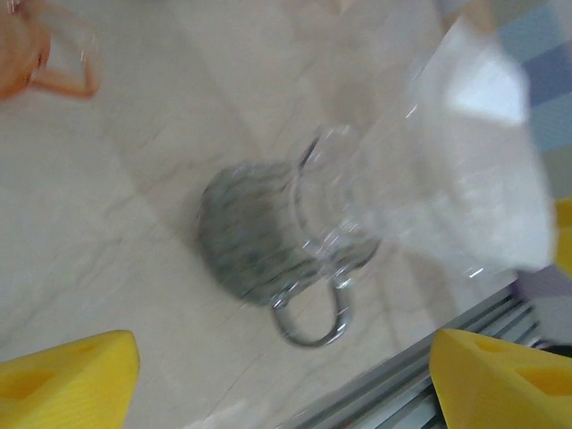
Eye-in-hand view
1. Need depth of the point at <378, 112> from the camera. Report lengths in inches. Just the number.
18.1
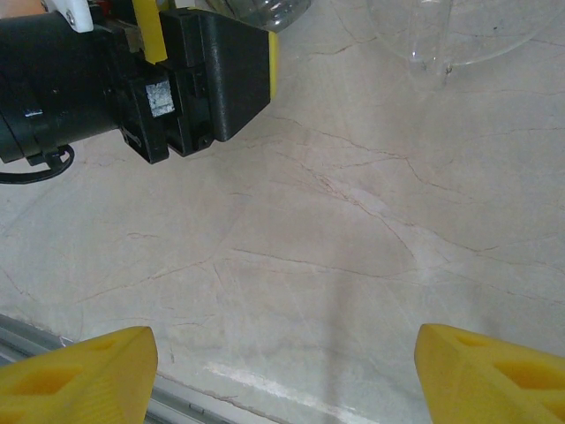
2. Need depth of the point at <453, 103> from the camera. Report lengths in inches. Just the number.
7.6
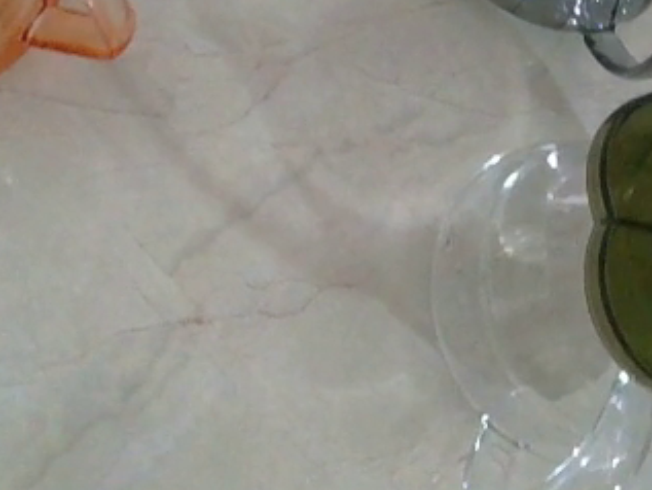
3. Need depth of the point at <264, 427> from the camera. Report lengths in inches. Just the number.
10.0
